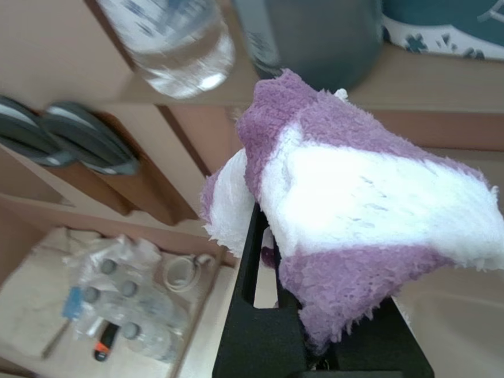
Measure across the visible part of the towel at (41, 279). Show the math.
Actual span ≈ 33.0 cm
Endpoints: (12, 349), (63, 228)
Span in pixels = √((63 - 12)² + (349 - 228)²) = 131 px
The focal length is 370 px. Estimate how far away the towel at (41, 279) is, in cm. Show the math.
Depth = focal length · actual span / span in pixels = 370 · 33.0 / 131 = 93.2 cm
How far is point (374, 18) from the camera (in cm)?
18.8
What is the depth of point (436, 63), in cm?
20.0
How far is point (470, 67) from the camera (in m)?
0.193
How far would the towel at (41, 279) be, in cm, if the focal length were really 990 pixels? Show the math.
Depth = focal length · actual span / span in pixels = 990 · 33.0 / 131 = 249.4 cm
